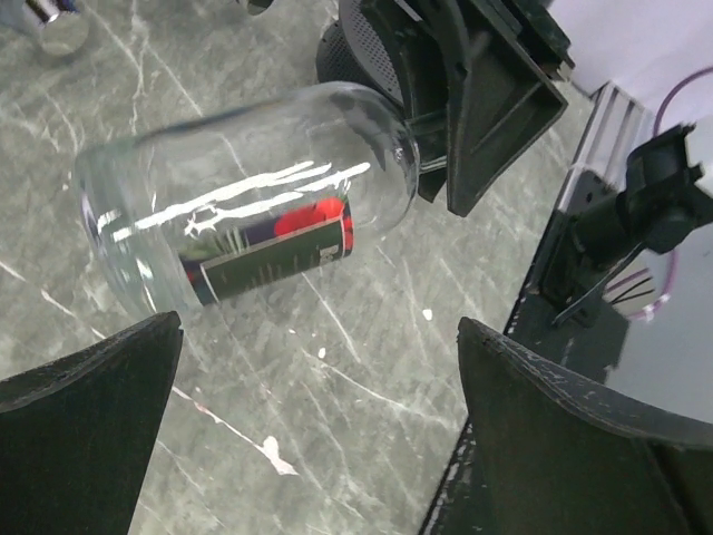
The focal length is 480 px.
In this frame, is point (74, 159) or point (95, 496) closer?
point (95, 496)

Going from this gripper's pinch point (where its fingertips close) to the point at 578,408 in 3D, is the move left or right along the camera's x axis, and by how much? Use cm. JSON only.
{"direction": "right", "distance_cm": 4.9}

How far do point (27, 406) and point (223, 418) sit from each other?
27.1 cm

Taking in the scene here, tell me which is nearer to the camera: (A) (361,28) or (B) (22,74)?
(B) (22,74)

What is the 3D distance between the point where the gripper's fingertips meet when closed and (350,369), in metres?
0.240

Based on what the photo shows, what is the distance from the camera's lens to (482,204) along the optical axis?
0.504 m

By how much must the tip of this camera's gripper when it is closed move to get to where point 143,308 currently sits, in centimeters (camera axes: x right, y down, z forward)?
(-8.3, 0.0, 6.1)

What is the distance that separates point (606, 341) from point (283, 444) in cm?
35.0

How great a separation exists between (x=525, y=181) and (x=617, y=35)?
27.6 cm

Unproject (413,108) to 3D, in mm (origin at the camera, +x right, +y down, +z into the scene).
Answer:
(33, -93, 285)

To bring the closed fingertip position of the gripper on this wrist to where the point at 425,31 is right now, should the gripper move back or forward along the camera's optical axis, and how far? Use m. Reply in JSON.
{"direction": "forward", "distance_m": 0.122}

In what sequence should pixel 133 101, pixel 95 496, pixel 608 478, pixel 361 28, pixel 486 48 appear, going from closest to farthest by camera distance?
pixel 608 478 → pixel 95 496 → pixel 486 48 → pixel 133 101 → pixel 361 28

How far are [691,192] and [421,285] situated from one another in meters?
0.233

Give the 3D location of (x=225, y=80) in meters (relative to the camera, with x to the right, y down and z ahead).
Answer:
(-0.120, -0.170, 0.433)

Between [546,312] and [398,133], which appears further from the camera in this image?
[546,312]

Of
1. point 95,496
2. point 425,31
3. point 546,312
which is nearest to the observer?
point 95,496

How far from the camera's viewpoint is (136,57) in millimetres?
405

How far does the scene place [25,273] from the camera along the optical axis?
31.2 cm

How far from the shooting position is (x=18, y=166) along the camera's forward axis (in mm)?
335

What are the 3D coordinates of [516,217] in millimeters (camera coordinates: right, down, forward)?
(169, -52, 516)

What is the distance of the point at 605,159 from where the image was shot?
0.617 metres

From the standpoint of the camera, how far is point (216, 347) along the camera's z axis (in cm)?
34.5

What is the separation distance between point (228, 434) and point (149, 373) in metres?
0.226

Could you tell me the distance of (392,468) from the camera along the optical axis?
365 millimetres

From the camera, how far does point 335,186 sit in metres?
0.223

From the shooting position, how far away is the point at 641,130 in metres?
0.676

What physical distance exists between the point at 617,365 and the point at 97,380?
0.514 m
